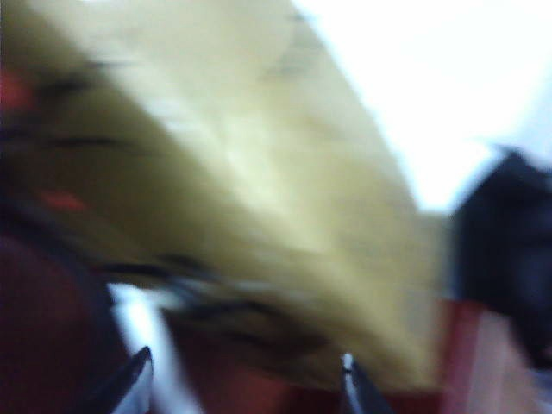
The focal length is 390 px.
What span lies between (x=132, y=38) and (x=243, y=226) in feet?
0.13

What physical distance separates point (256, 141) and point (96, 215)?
4.9 centimetres

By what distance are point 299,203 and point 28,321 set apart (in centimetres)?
9.7

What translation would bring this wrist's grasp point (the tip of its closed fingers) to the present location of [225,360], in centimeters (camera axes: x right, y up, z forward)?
(-1.6, -3.0, 8.0)

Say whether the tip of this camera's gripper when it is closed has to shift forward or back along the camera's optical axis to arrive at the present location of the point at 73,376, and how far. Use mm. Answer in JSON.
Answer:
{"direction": "forward", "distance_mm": 33}

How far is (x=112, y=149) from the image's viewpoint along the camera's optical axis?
3.03 inches

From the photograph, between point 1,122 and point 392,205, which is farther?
point 392,205

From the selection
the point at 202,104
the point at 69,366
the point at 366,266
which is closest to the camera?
the point at 202,104

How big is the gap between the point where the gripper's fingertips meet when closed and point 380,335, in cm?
3.6

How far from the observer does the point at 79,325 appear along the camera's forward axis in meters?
0.13

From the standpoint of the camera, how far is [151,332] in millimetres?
149

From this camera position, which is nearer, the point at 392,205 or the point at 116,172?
the point at 116,172

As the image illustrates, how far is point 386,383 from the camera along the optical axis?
4.80 inches

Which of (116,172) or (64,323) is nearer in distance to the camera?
(116,172)

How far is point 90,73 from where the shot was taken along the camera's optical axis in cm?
6.5

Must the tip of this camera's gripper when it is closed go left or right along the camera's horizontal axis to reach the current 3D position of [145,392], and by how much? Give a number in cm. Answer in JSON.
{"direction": "left", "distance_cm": 2.3}

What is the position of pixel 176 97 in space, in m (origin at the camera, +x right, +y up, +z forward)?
(-0.018, 0.019, 0.068)

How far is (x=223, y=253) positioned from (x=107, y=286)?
0.07 metres

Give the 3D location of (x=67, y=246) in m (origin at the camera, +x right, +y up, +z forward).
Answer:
(-0.070, -0.012, 0.129)

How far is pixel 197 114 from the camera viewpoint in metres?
0.07

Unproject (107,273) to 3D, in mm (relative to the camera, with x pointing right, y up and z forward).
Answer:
(-59, -22, 131)

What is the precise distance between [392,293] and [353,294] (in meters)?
0.02

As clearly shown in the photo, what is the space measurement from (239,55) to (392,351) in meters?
0.09

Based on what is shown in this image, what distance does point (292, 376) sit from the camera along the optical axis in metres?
0.15

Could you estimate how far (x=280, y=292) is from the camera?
0.325ft

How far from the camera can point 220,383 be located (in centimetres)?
17.1

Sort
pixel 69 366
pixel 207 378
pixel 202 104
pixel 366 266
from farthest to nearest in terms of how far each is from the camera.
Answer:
pixel 207 378 → pixel 69 366 → pixel 366 266 → pixel 202 104
